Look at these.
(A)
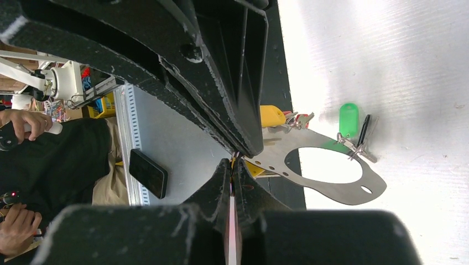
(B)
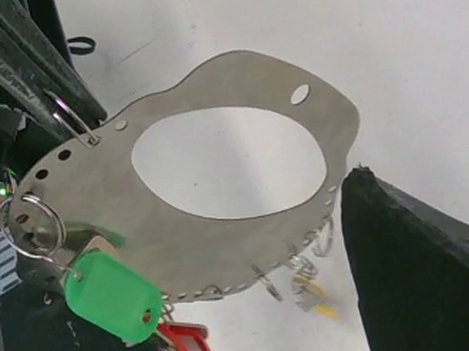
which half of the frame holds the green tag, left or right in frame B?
left
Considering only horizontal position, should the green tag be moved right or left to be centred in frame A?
left
